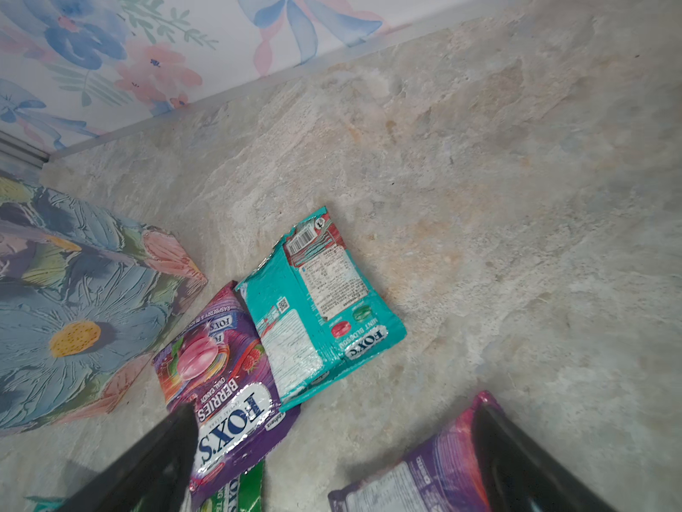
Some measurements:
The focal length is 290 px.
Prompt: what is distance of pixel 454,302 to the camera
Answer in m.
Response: It's roughly 0.256 m from the lens.

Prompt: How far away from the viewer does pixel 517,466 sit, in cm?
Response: About 7.5 cm.

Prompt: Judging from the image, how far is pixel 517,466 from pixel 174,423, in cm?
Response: Close to 9.0 cm.

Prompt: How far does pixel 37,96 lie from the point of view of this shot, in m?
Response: It's 0.485 m away.

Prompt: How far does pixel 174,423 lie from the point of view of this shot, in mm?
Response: Roughly 75 mm.

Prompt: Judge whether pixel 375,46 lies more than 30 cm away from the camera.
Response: yes

